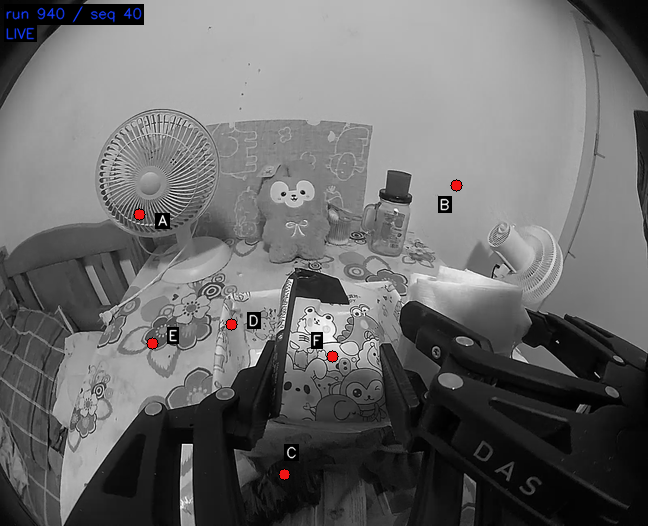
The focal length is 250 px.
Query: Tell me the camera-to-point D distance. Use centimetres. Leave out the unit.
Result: 24.3
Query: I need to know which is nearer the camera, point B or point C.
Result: point C
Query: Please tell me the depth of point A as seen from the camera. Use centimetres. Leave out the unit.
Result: 29.4
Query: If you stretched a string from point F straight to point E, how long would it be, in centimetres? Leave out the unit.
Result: 34.3
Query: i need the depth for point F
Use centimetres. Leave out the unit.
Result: 9.9
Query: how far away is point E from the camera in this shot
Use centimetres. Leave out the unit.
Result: 30.4
